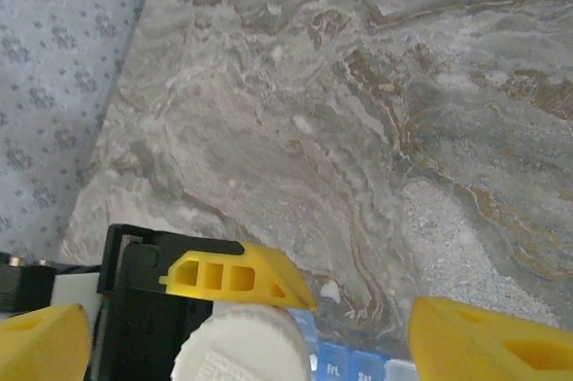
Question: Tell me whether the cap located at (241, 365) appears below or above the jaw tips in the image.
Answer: Below

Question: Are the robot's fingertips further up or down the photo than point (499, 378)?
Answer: Up

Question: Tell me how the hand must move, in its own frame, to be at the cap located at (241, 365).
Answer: 0.002 m left, 0.031 m down, 0.012 m forward

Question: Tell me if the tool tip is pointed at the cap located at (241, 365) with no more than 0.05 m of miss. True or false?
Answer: True

